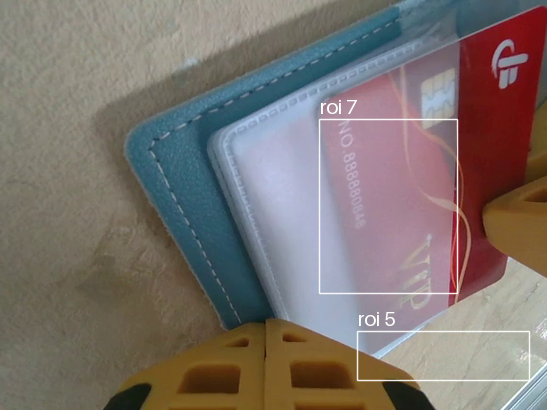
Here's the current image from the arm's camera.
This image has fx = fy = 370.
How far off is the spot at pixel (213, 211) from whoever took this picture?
Approximately 0.070 meters

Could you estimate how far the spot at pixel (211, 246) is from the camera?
Approximately 0.073 meters

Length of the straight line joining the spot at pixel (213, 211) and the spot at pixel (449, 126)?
Approximately 0.055 meters

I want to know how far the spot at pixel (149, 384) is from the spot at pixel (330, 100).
Approximately 0.059 meters

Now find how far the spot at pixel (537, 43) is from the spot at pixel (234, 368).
Approximately 0.092 meters

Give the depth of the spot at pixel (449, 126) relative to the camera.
Approximately 0.083 meters

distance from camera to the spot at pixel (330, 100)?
Approximately 0.068 meters

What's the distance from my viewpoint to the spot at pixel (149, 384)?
Approximately 0.064 meters

